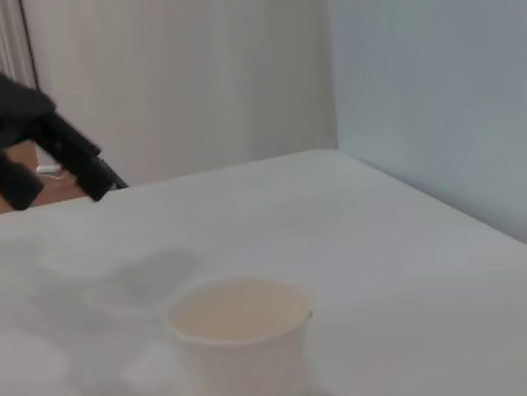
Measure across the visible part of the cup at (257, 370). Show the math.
Physical size ~ 5.6 cm
Edges: (194, 392), (305, 355)
Size in the image = sqrt((305 - 194)**2 + (392 - 355)**2) = 117 px
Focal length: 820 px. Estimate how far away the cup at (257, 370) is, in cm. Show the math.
Depth = focal length * physical size / size in the image = 820 * 5.6 / 117 = 39.2 cm
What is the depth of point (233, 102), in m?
1.39
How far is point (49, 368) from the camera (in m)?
0.53
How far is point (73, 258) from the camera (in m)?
0.68
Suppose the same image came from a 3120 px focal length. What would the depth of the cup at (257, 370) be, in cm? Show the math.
Depth = focal length * physical size / size in the image = 3120 * 5.6 / 117 = 149.3 cm
